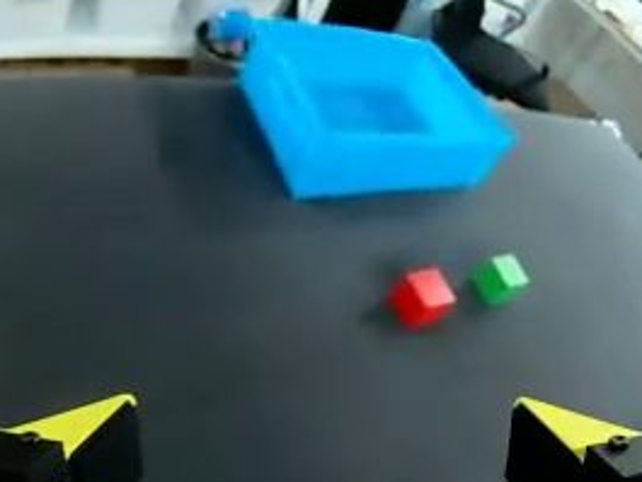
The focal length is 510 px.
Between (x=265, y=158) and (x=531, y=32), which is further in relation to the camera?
(x=531, y=32)

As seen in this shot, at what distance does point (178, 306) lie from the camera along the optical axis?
313 mm

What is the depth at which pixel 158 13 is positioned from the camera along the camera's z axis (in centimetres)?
138.1

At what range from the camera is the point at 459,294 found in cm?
41.4

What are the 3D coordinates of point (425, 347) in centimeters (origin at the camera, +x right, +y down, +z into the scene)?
(7.6, 7.9, 36.5)

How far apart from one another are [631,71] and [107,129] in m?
3.021

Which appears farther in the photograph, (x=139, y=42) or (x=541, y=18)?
(x=541, y=18)

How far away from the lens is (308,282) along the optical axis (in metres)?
0.364

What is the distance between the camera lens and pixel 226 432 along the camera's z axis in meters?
0.274

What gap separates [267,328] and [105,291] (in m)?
0.107

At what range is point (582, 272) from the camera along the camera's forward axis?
510mm

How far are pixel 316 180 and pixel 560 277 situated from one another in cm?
27.9

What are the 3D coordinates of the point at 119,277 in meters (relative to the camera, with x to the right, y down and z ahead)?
(-0.128, 0.024, 0.308)

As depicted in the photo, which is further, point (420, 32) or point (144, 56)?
point (420, 32)

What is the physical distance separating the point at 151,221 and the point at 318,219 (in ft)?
0.436

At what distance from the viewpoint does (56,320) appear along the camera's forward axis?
0.274 metres

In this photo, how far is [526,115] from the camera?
2.361 ft

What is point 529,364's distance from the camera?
1.290ft

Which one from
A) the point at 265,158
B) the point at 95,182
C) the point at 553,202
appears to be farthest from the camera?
the point at 553,202

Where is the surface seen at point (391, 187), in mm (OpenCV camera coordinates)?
(64, -48, 458)

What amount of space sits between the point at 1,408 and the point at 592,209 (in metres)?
0.670

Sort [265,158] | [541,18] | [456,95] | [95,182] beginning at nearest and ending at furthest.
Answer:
1. [95,182]
2. [265,158]
3. [456,95]
4. [541,18]

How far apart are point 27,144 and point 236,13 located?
1258 mm
